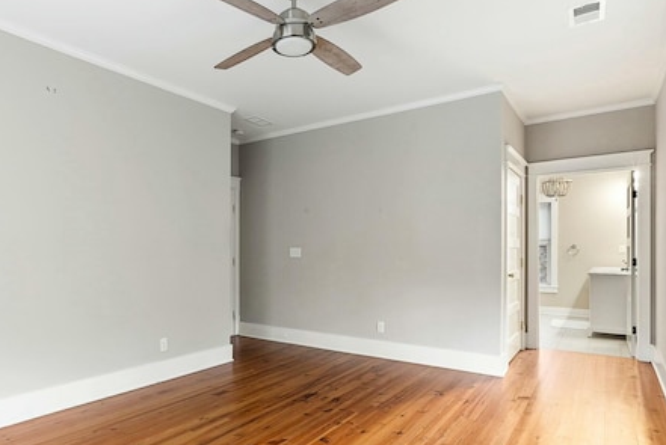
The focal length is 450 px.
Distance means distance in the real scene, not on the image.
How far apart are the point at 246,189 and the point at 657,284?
191 inches

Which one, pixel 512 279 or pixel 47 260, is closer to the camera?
pixel 47 260

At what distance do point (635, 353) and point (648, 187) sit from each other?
1856 mm

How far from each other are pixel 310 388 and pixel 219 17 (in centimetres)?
306

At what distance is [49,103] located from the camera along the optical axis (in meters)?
3.23

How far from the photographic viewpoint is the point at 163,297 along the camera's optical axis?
4.01 metres

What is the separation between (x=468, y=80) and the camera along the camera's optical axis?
4442mm

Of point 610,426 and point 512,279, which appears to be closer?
point 610,426

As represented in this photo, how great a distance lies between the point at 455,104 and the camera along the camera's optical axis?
4.85 m

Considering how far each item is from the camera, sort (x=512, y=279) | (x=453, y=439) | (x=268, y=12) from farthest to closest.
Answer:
1. (x=512, y=279)
2. (x=453, y=439)
3. (x=268, y=12)

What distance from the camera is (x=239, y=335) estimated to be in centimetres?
616

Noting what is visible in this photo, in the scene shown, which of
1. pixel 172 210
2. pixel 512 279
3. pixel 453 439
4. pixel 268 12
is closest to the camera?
pixel 268 12

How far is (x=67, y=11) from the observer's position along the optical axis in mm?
2886

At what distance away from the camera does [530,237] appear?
5773 millimetres

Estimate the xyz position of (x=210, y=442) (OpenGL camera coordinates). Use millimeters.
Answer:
(-787, -1416, -2705)

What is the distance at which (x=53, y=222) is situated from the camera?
318cm

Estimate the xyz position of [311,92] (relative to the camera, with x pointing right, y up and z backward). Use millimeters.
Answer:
(-236, 1306, -4619)

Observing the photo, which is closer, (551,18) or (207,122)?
(551,18)

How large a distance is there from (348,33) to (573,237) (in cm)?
665

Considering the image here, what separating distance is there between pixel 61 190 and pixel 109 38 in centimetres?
121

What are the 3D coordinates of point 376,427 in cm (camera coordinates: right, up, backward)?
(30, -145, -310)

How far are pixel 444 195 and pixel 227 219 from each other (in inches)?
91.6

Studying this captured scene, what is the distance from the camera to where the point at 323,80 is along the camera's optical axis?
4305mm
